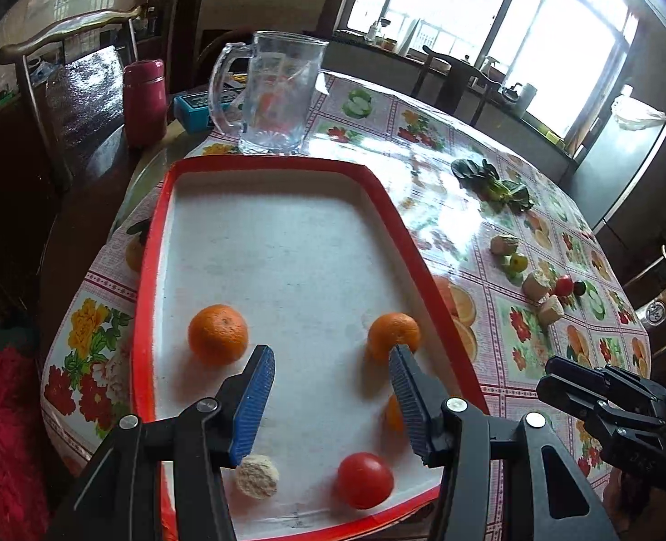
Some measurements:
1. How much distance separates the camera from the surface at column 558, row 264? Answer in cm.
around 37.6 cm
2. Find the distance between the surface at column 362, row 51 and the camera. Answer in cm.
around 119.9 cm
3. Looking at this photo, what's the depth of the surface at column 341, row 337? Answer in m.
around 0.192 m
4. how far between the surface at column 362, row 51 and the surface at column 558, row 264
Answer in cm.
around 148.1 cm
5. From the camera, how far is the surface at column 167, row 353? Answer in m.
around 0.150 m
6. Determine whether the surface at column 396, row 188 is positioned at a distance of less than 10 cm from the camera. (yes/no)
no
